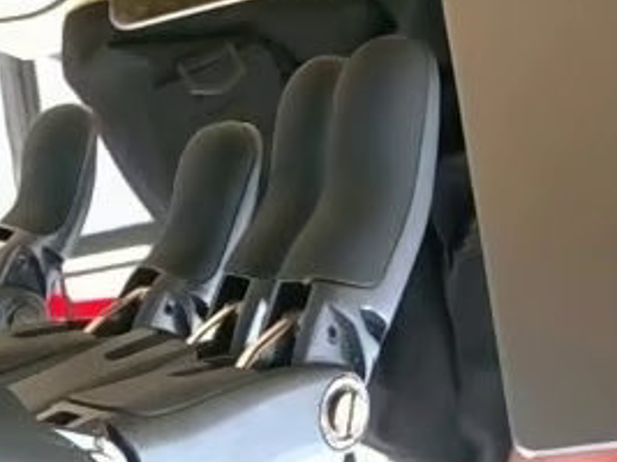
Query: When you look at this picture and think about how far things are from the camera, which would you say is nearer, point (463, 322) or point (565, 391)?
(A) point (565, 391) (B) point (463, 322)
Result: (A) point (565, 391)
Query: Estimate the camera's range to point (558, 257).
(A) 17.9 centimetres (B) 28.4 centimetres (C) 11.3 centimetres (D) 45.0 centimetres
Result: (B) 28.4 centimetres
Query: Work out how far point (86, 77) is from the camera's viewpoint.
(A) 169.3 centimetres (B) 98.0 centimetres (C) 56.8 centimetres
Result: (C) 56.8 centimetres
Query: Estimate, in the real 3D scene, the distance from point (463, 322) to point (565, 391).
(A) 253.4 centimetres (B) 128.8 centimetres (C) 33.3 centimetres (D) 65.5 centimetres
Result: (C) 33.3 centimetres
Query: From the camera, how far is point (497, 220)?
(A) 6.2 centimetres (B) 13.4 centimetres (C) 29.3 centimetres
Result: (C) 29.3 centimetres
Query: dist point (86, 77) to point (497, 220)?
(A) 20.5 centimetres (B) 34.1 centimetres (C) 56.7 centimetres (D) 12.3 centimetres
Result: (B) 34.1 centimetres
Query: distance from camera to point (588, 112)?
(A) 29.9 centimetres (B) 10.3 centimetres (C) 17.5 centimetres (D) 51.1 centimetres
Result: (A) 29.9 centimetres
